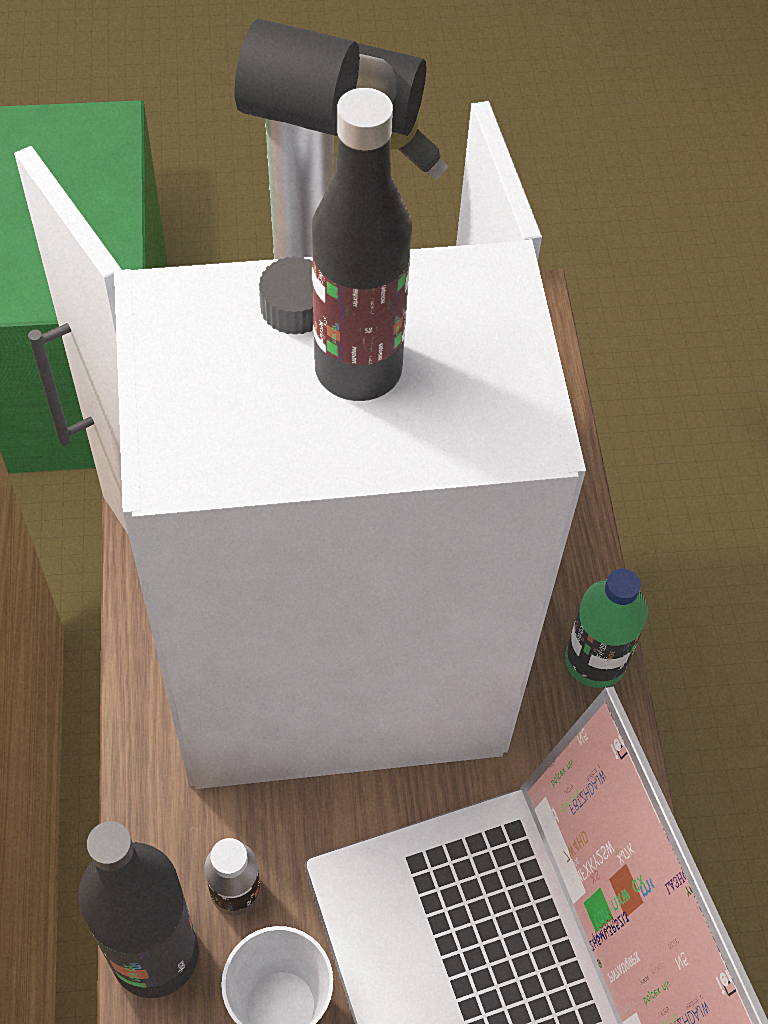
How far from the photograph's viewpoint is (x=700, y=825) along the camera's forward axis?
2.207 meters

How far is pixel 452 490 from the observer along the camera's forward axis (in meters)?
0.930

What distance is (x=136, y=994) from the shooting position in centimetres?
122.7

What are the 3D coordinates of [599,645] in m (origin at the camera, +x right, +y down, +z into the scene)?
(0.198, 0.123, 1.319)

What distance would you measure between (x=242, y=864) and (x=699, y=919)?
371mm

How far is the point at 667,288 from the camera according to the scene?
2.760 metres

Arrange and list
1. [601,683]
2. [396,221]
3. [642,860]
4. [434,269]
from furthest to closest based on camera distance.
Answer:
[601,683]
[642,860]
[434,269]
[396,221]

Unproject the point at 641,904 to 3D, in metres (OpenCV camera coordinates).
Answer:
(0.209, 0.318, 1.163)

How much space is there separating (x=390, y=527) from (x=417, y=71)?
0.584m

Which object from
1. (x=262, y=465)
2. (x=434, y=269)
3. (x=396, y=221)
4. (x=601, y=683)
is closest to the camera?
(x=396, y=221)

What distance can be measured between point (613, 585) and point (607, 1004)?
359 mm

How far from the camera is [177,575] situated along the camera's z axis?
0.981m

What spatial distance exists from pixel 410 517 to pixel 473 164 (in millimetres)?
340

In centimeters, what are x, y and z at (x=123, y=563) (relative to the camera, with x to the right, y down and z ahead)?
(-26.3, 5.2, 144.8)

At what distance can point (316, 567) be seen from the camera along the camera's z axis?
39.18 inches

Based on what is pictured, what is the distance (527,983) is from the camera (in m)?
1.233

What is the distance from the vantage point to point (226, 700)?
1.167m

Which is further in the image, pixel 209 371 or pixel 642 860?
pixel 642 860

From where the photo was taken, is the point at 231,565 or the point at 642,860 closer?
the point at 231,565

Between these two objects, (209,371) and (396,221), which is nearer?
(396,221)

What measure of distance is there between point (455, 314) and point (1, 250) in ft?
4.634

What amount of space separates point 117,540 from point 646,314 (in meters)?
1.534

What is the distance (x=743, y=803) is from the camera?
2.227 meters
